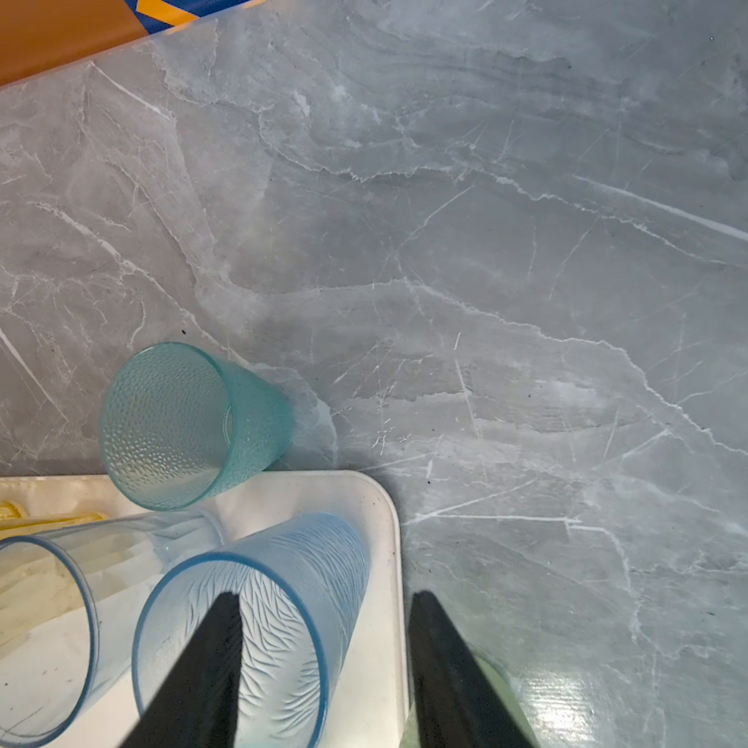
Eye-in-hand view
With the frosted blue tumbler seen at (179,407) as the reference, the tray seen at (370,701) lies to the right in the picture.
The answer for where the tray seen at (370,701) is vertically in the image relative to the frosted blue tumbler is down.
